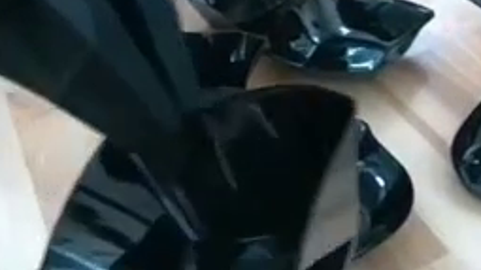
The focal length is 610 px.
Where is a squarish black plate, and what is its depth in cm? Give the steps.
Pixel: (340, 34)
Edge pixels: (268, 33), (417, 33)
Size in pixels = 417 − 268 = 149 px
Actual size ≈ 9.3 cm
Distance from the camera = focal length × actual size ÷ size in pixels = 610 × 9.3 ÷ 149 = 38.1 cm
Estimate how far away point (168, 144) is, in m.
0.147
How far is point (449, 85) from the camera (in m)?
0.371
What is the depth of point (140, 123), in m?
0.144
